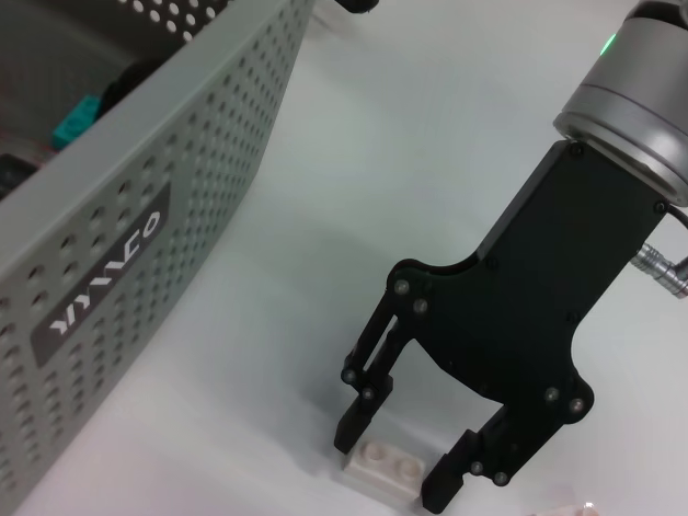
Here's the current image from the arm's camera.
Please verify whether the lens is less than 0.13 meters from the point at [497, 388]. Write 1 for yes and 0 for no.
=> 0
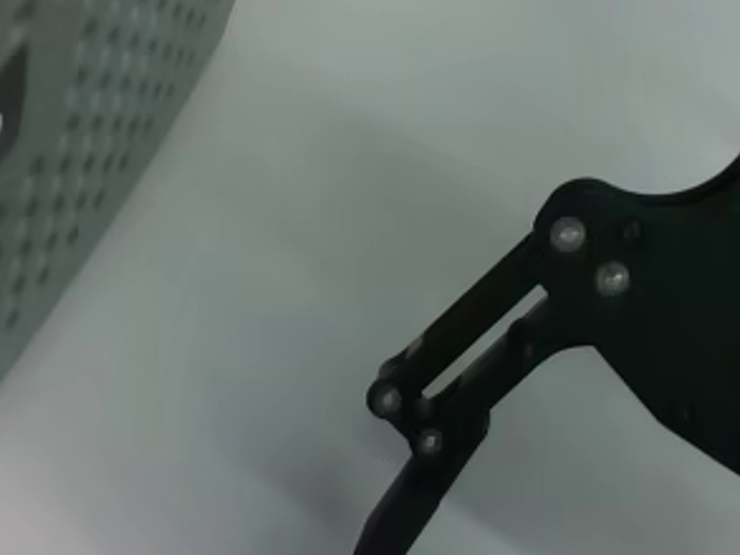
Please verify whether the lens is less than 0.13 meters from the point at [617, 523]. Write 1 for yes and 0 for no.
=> 0
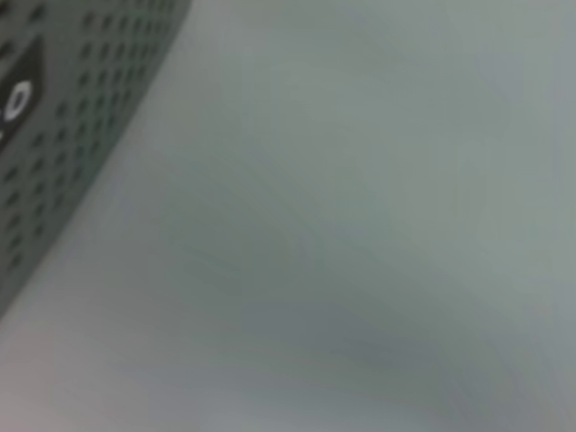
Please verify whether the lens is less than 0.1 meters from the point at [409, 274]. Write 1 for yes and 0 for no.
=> 0
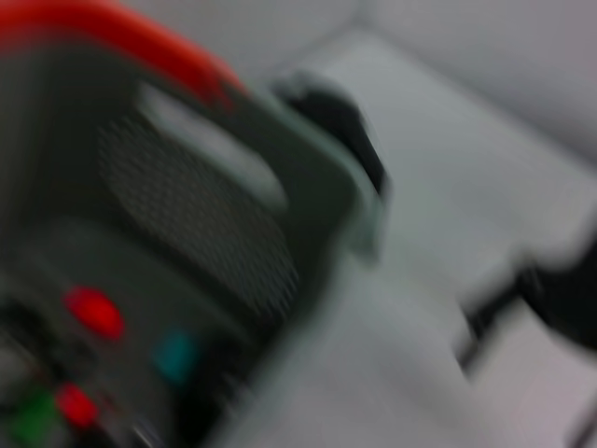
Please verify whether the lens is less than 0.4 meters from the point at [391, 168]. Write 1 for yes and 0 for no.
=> 0
